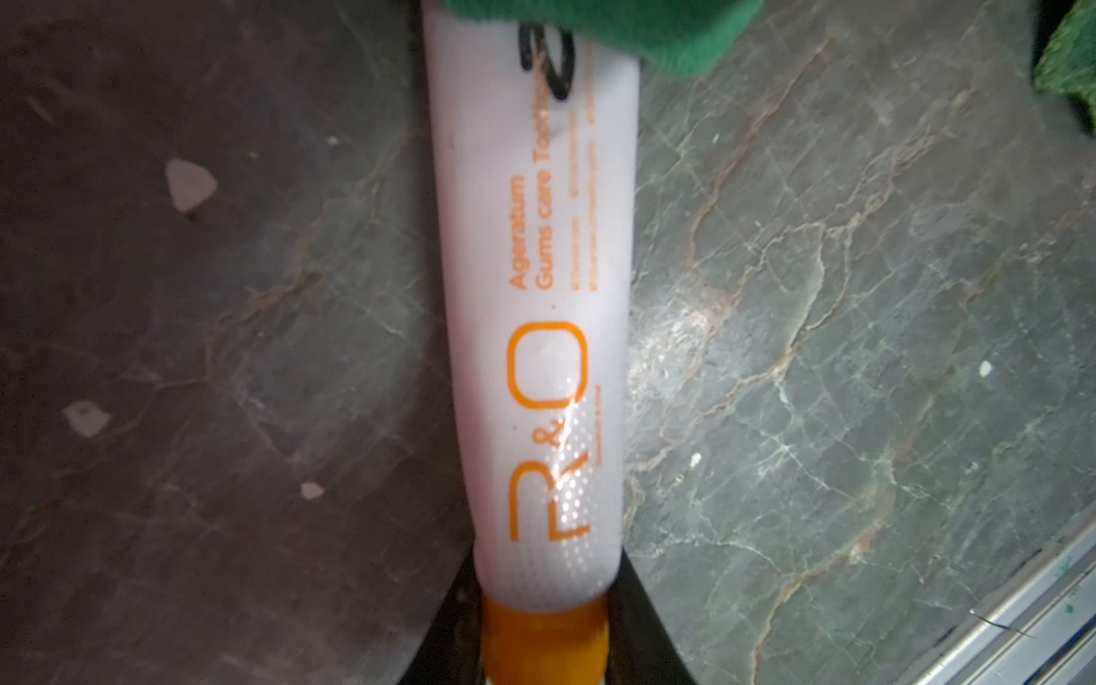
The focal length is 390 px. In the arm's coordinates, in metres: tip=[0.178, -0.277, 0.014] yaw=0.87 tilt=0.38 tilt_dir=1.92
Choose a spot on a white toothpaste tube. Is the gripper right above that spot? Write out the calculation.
White toothpaste tube: pixel (535, 283)
Spot straight below the gripper: (544, 557)
Gap right in the image ~ -0.005 m
Gap up in the image ~ 0.063 m
Image right, in the arm's axes = (cos(yaw), sin(yaw)) = (cos(0.87), sin(0.87)) = (0.645, 0.764)
Image up, in the arm's axes = (-sin(yaw), cos(yaw)) = (-0.764, 0.645)
Move = gap right * image right + gap up * image up = -0.005 * (0.645, 0.764) + 0.063 * (-0.764, 0.645) = (-0.051, 0.037) m
Target = tip + move = (0.178, -0.277) + (-0.051, 0.037) = (0.127, -0.240) m
Distance to move = sqrt((-0.051)**2 + 0.037**2) = 0.063 m
Lined up (within 0.02 m)? 0.063 >= 0.02, so no
